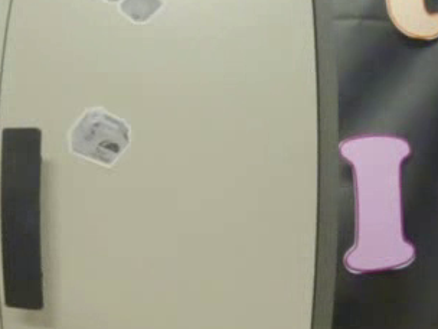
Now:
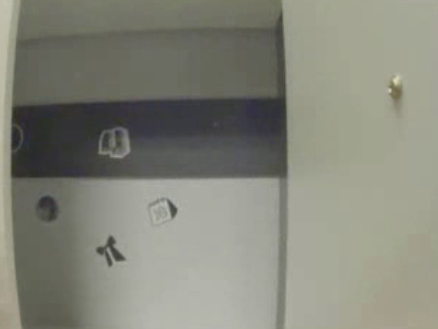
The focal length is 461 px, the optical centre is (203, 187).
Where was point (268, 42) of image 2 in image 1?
hidden
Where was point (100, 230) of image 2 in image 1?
hidden
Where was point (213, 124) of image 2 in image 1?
hidden
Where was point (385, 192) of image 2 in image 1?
moved
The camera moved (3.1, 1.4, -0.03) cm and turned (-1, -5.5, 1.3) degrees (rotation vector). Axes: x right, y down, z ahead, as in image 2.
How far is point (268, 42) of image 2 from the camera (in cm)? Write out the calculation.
In image 1: hidden, so can't triangulate
Estimated depth ≈ 59.4 cm
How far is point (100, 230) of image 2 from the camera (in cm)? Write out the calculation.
In image 1: hidden, so can't triangulate
Estimated depth ≈ 63.3 cm
